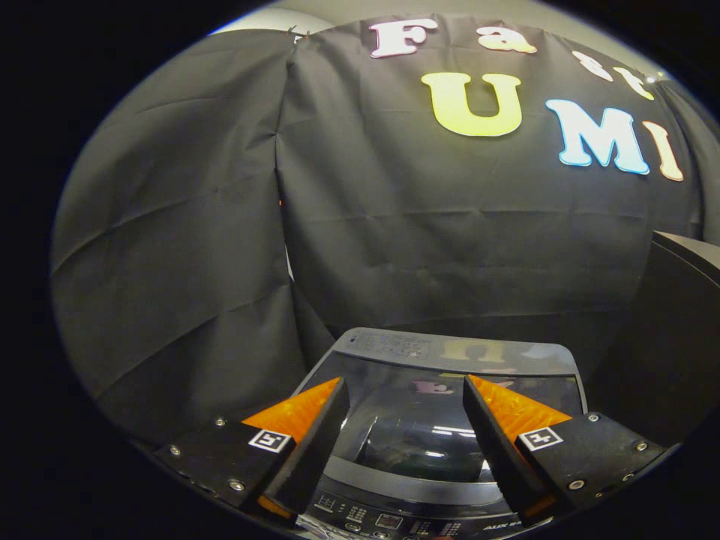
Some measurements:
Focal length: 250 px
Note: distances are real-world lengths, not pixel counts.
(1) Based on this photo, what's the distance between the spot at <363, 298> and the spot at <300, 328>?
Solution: 9.6 in.
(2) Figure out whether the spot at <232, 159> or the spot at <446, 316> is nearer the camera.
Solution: The spot at <232, 159>.
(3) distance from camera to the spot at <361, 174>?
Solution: 27.4 in.
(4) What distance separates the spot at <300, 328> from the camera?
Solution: 31.1 in.
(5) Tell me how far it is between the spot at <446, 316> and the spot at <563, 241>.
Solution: 19.3 in.
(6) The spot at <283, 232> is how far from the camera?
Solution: 29.4 in.
